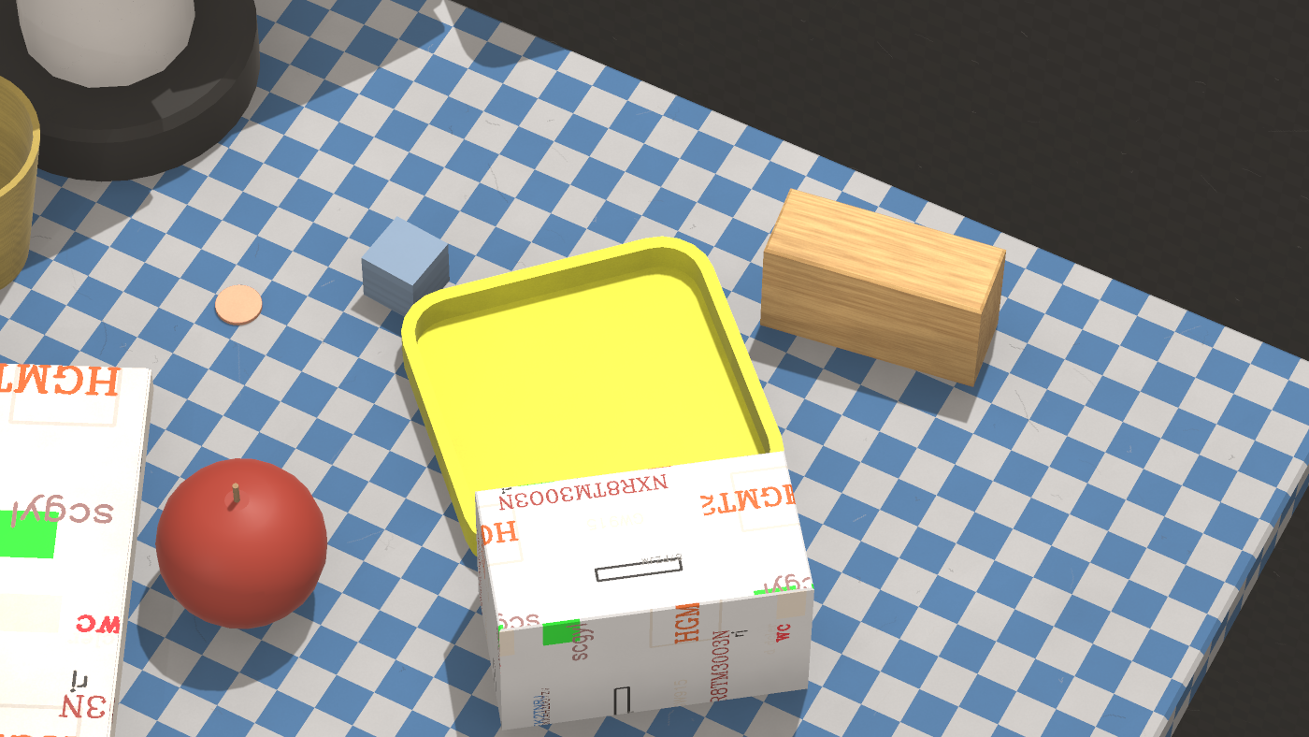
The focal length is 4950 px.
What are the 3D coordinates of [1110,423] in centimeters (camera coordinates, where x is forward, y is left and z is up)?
(207.0, -19.1, -2.3)

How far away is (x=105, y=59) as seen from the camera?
210.8cm

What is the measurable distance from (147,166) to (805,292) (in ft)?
0.962

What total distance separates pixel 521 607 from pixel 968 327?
0.244 metres

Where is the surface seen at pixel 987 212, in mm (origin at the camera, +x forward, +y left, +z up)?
(2551, -172, 80)

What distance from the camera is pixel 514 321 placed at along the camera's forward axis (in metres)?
2.093

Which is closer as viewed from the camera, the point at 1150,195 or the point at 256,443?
the point at 256,443

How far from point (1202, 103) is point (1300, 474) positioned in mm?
381

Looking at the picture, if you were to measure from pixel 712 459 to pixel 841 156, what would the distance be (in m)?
0.548

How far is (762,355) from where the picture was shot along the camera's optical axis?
82.21 inches

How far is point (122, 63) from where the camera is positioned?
2.111 meters

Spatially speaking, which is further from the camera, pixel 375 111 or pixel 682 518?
pixel 375 111

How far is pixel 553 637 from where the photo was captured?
75.96 inches

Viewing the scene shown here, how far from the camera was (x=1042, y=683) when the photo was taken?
6.549ft

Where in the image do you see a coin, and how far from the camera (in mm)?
[238, 305], 2098 mm

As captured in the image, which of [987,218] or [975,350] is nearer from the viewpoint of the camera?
[975,350]

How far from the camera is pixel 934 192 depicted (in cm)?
256.0

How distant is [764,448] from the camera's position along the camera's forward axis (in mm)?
2056

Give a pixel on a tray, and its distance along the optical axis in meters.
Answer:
(583, 371), 2.079 meters
